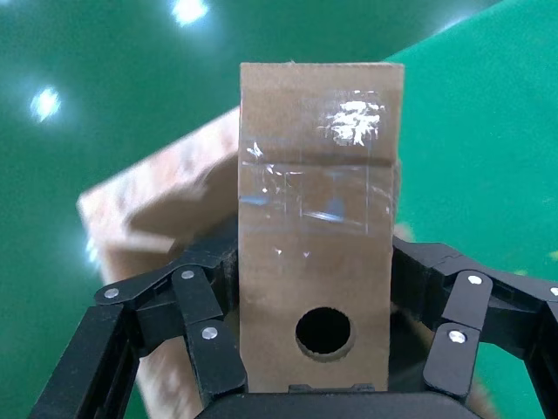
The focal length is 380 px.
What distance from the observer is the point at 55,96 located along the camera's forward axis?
688 mm

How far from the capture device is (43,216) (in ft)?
2.210

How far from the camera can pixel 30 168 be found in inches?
27.06

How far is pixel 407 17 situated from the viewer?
57.6 cm

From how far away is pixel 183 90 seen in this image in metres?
0.638

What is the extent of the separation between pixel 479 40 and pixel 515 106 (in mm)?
111

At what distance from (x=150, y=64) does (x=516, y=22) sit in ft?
1.889

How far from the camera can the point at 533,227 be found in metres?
0.518

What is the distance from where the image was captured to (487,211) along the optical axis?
1.746 ft

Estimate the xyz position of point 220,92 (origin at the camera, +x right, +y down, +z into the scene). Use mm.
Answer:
(-96, -190, 625)

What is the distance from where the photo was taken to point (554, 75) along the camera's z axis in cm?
52.9

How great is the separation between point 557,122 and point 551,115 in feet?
0.042

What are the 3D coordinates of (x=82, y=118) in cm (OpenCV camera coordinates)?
(-34.7, -16.1, 67.4)

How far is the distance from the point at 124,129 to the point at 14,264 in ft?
1.026

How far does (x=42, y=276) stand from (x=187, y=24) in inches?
19.78

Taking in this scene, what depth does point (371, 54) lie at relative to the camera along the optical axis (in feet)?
1.900

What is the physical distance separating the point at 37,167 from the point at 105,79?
201 mm

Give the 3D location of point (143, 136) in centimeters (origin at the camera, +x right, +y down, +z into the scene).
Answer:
(-22.9, -12.3, 64.7)
